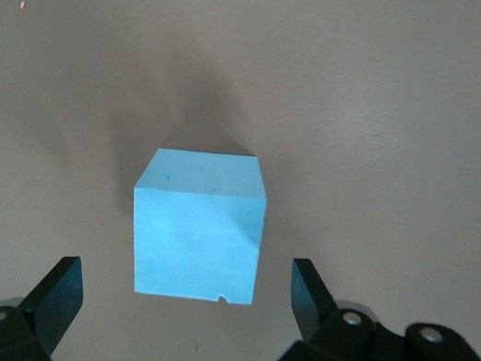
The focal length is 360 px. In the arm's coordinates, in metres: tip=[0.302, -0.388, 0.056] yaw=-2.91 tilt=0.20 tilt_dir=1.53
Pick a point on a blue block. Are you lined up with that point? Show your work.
Blue block: pixel (199, 227)
Going straight down, the gripper lands at: (188, 267)
Gap right in the picture ≈ 0.005 m
Gap up in the picture ≈ 0.022 m
Picture right, in the arm's axes = (cos(yaw), sin(yaw)) = (cos(-2.91), sin(-2.91)) = (-0.973, -0.230)
Picture up, in the arm's axes = (-sin(yaw), cos(yaw)) = (0.230, -0.973)
Move = gap right · picture right + gap up · picture up = 0.005 · (-0.973, -0.230) + 0.022 · (0.230, -0.973) = (0.000, -0.023) m
Target = tip + move = (0.302, -0.388) + (0.000, -0.023) = (0.302, -0.411) m
Length of the move = √(0.000² + (-0.023)²) = 0.023 m
Lined up (within 0.02 m)? 0.023 ≥ 0.02, so no
